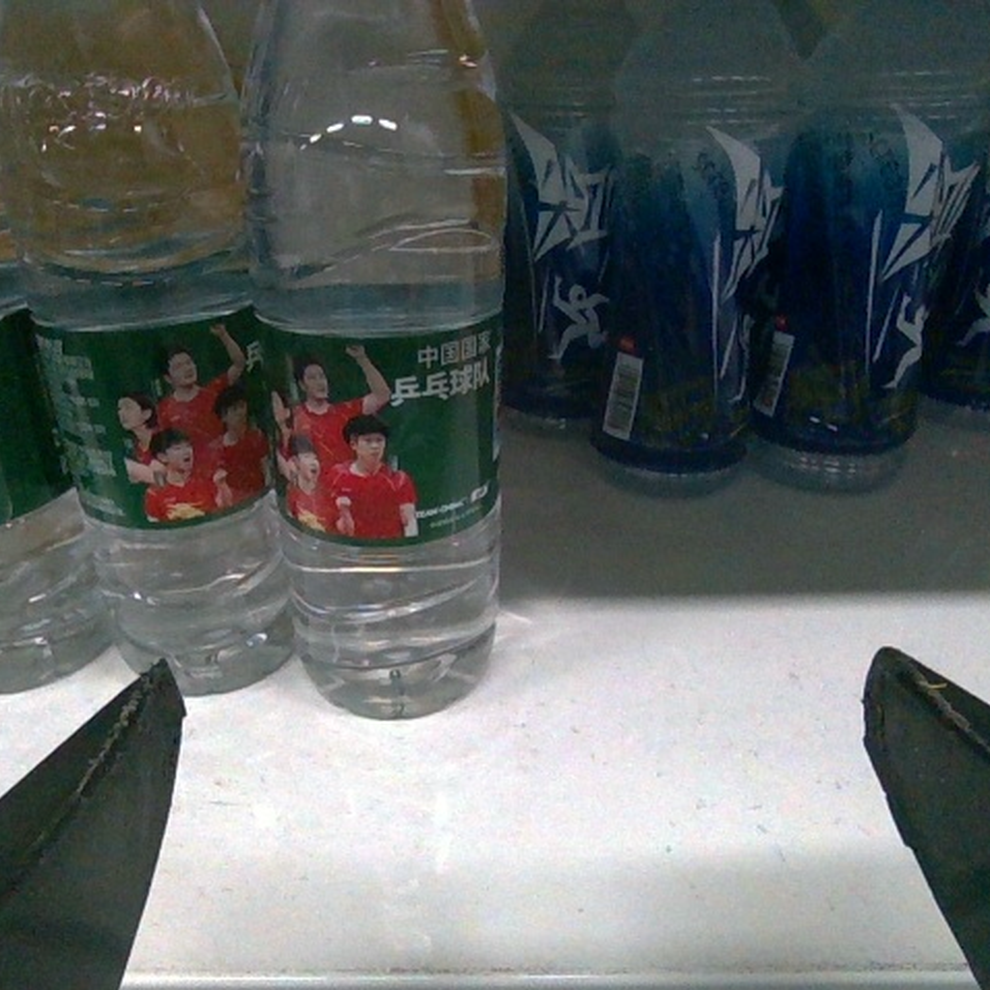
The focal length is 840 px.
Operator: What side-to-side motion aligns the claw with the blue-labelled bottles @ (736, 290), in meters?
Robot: For the fingers to line up with the blue-labelled bottles @ (736, 290), the hand should shift 0.107 meters to the right.
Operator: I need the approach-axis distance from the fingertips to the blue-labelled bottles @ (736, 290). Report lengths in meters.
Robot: The blue-labelled bottles @ (736, 290) lies ahead of the gripper tips, along the gripper axis, by 0.246 meters.
